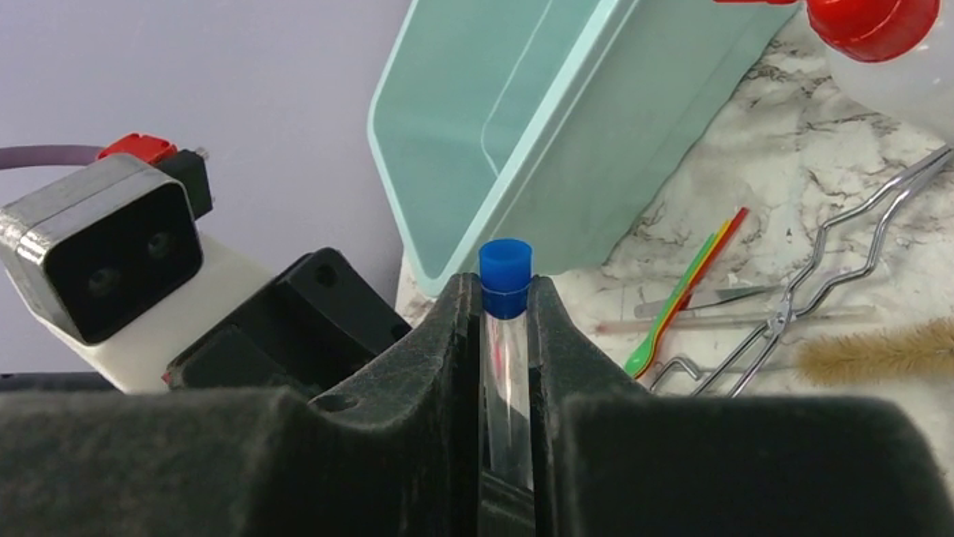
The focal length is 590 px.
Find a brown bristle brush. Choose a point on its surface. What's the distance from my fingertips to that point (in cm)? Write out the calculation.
Where the fingertips would meet: pixel (508, 288), depth ~ 14.9 cm
Brown bristle brush: pixel (902, 352), depth ~ 28.5 cm
Forward = object depth - fingertip depth = 28.5 - 14.9 = 13.6 cm
Right of the fingertips ~ 18.7 cm
Down from the fingertips ~ 4.9 cm
Straight-line distance = sqrt(forward**2 + right**2 + down**2) = sqrt(13.6**2 + 18.7**2 + 4.9**2) = 23.6 cm
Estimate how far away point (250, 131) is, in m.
0.68
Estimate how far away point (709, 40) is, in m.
0.32
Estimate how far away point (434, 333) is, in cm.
10.3
